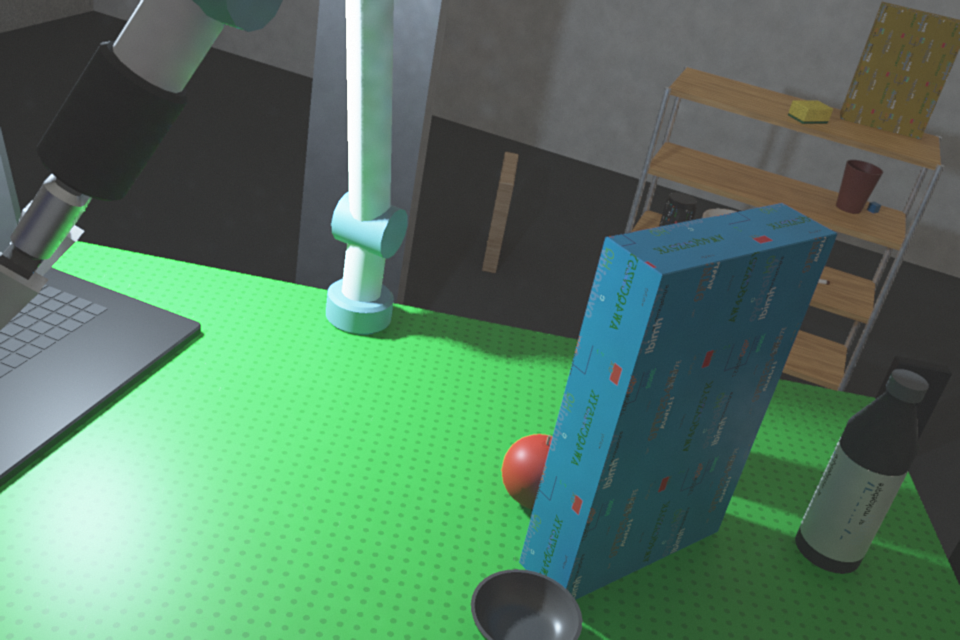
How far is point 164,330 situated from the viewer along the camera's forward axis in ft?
3.29

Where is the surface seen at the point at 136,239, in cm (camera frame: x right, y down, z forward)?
(-106.4, -24.9, 303.7)

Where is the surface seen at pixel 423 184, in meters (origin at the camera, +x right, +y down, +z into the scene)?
(-0.217, -0.521, 3.765)

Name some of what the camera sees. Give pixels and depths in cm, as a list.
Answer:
- bottle (863, 477): 83.1 cm

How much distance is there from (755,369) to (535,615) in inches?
10.30

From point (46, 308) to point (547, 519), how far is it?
568mm

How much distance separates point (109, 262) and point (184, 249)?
1984mm

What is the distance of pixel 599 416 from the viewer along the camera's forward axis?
708 mm

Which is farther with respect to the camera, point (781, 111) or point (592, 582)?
point (781, 111)

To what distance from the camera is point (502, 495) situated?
89.5cm

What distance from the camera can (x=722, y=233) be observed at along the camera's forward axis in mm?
706

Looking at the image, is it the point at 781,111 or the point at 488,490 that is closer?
the point at 488,490

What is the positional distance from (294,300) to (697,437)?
525 mm

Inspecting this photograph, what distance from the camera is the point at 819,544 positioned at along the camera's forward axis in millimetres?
878

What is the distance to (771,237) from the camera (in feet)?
2.35

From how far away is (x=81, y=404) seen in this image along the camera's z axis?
2.899ft

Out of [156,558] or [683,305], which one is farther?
[156,558]

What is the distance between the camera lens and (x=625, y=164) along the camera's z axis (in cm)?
420.0
